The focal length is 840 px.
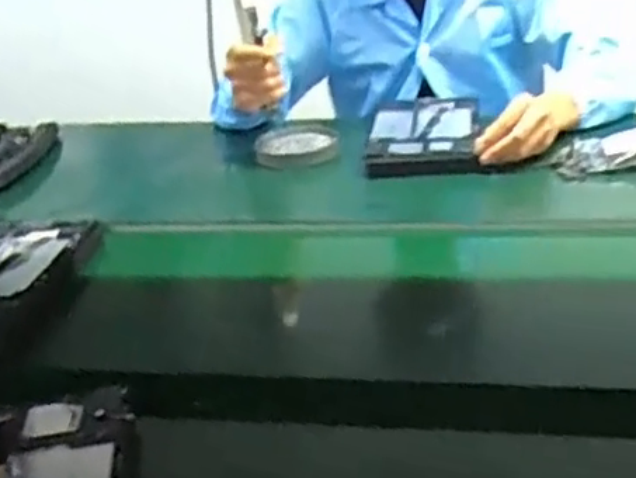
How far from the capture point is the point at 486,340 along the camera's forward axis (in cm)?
139.8

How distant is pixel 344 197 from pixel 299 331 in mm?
217

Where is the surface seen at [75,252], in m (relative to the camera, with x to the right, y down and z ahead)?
(-0.268, 0.015, 0.920)

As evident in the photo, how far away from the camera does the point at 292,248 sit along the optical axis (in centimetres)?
120.4

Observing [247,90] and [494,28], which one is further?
[494,28]

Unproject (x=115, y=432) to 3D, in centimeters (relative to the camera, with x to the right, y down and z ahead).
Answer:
(-14.6, 14.0, 60.4)

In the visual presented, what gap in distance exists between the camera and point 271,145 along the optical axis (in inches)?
45.01

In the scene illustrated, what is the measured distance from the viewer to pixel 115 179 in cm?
133.7

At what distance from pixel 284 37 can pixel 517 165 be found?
48.4cm

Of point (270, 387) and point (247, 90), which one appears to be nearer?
point (270, 387)

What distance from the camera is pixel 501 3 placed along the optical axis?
1.237 meters

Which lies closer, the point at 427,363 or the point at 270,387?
the point at 270,387

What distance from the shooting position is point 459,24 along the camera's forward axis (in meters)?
1.260

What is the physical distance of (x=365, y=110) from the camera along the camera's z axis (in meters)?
1.357

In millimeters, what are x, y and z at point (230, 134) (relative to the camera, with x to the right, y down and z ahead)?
(-133, -160, 1278)

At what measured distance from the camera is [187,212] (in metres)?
1.320

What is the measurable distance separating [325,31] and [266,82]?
0.276 metres

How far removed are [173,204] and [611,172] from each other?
0.673 metres

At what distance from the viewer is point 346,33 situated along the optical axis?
1318mm

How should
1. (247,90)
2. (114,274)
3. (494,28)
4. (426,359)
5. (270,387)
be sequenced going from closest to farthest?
(270,387) → (114,274) → (247,90) → (494,28) → (426,359)

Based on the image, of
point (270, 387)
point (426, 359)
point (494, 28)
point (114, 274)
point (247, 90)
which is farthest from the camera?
point (426, 359)

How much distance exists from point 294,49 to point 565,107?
0.451m

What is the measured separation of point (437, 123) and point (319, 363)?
42.6 cm
